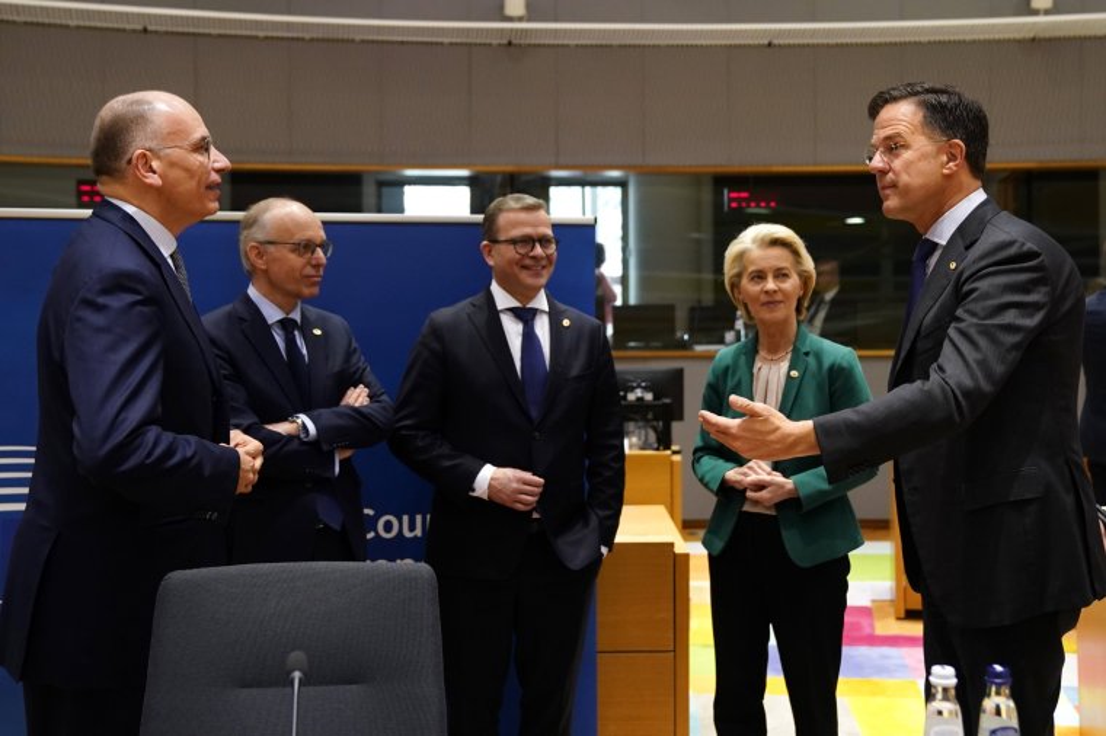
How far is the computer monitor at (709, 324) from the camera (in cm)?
844.5
